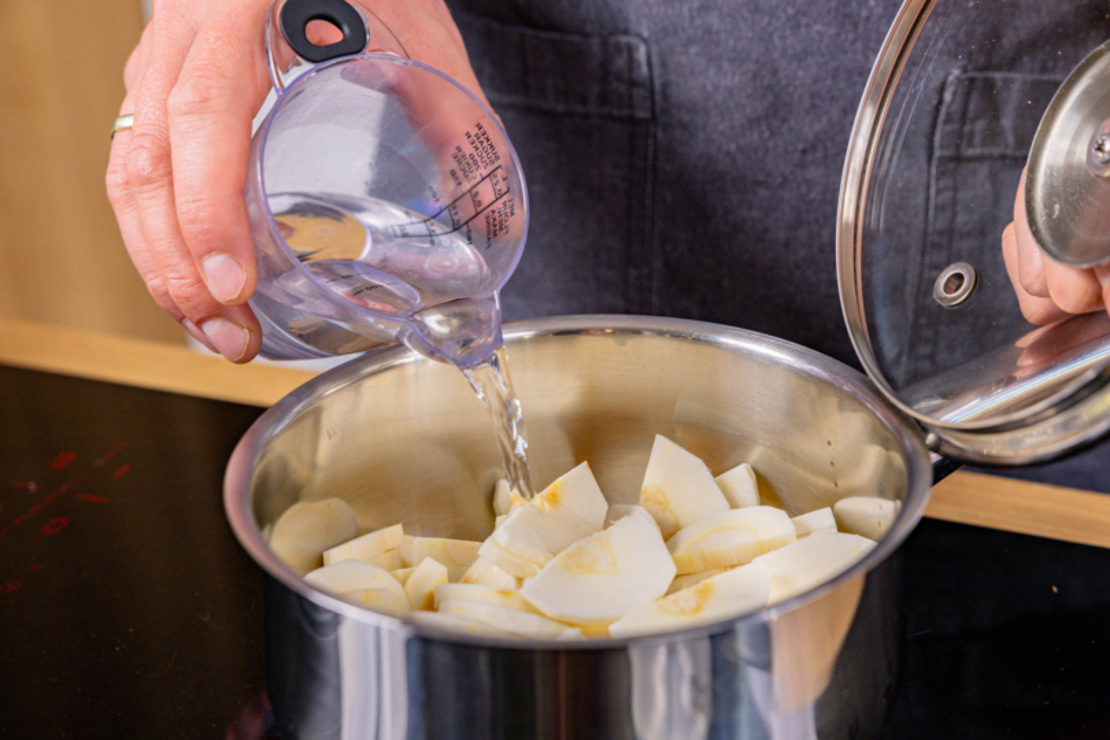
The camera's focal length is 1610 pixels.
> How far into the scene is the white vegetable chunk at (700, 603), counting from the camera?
About 41.2 cm
